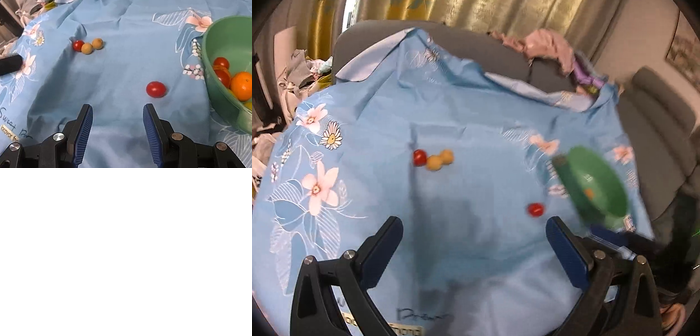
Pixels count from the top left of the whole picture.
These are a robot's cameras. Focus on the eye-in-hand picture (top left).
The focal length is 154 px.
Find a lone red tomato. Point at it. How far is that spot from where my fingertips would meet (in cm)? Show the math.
Where the fingertips would meet: pixel (120, 110), depth ≈ 12.9 cm
Lone red tomato: pixel (155, 89), depth ≈ 22.4 cm
Forward = object depth - fingertip depth = 22.4 - 12.9 = 9.5 cm
Right of the fingertips ≈ 5.3 cm
Down from the fingertips ≈ -0.5 cm
Total distance = sqrt(forward^2 + right^2 + down^2) = sqrt(9.5^2 + 5.3^2 + (-0.5)^2) = 10.9 cm
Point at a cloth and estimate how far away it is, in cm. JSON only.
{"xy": [120, 17], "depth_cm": 36.8}
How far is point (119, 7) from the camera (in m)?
0.420
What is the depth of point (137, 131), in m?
0.175
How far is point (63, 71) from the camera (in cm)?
31.8
